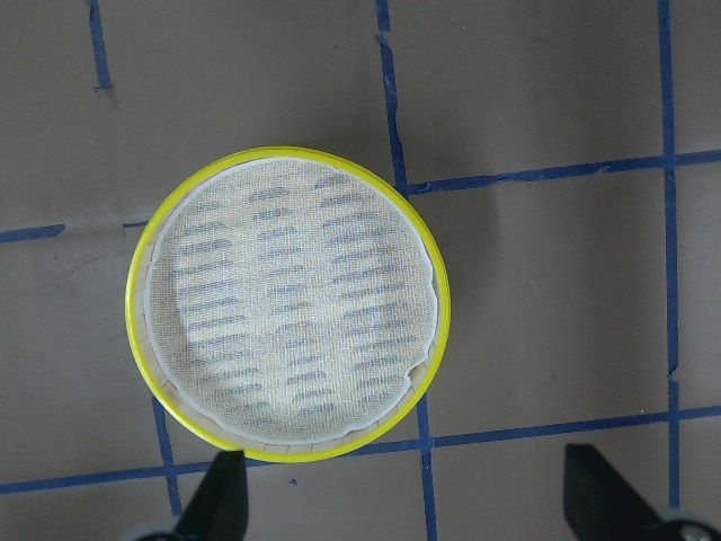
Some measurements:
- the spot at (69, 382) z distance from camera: 19 in
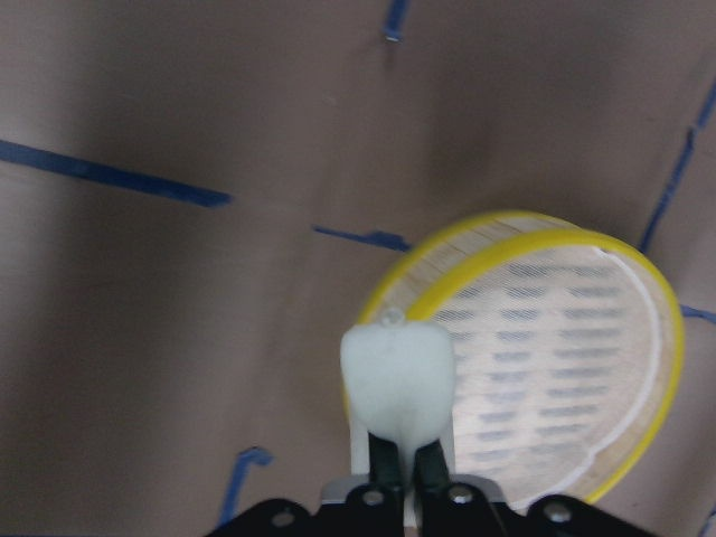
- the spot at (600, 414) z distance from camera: 13 in
